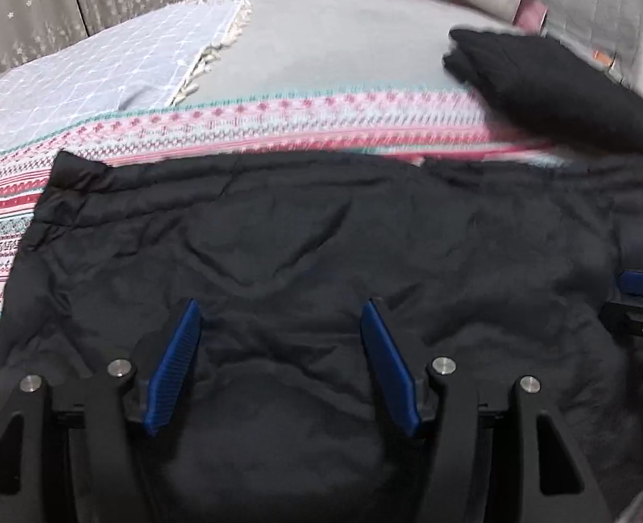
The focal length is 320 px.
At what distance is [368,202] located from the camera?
0.600 ft

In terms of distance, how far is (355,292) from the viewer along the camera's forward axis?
0.487 feet

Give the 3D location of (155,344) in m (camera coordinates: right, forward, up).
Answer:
(-0.047, 0.082, -0.025)

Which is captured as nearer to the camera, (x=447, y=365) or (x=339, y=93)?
(x=447, y=365)

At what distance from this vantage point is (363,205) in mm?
182

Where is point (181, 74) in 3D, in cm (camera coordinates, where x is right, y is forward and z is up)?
(-22.5, 42.2, 30.4)

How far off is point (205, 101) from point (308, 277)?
0.343 meters

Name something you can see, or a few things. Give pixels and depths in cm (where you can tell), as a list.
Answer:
- pale blue checked throw [110, 68]: 46.0 cm
- black padded jacket [318, 251]: 16.4 cm
- black folded garment [568, 105]
- bed [334, 22]: 59.0 cm

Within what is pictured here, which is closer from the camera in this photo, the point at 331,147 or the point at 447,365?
the point at 447,365

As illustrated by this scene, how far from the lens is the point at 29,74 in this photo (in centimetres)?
51.7

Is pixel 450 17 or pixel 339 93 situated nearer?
pixel 339 93

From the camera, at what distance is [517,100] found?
0.310 m

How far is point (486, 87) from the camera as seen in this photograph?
354 mm

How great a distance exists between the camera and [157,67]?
0.443m

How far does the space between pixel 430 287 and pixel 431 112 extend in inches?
11.98

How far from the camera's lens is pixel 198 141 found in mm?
321

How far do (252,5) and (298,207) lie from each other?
907 mm

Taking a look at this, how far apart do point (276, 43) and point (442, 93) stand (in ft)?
1.061
